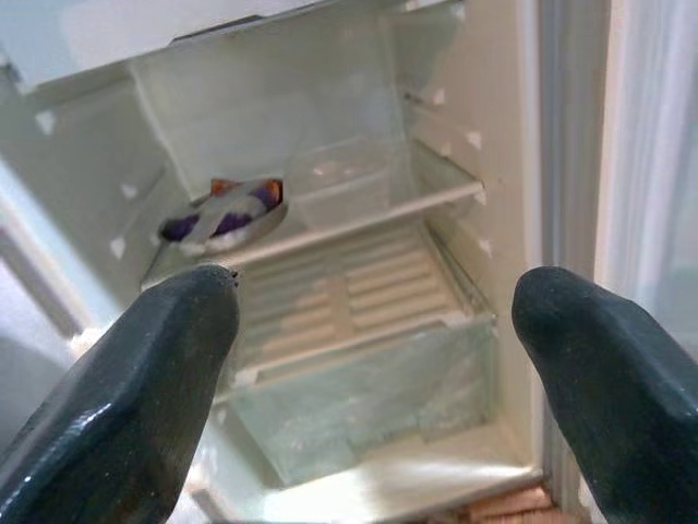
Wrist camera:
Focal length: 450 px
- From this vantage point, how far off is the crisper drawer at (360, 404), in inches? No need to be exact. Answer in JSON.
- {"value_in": 25}
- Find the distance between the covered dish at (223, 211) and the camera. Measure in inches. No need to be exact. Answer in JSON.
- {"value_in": 21}
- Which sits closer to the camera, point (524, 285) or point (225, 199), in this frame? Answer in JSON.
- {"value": "point (524, 285)"}
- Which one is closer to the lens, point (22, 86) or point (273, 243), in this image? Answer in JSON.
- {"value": "point (22, 86)"}
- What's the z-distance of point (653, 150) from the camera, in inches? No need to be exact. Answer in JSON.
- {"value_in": 10}
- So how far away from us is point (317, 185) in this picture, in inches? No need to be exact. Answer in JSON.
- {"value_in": 18}
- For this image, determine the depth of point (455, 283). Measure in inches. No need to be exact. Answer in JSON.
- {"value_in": 24}
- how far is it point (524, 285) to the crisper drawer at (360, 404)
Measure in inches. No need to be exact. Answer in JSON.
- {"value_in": 22}
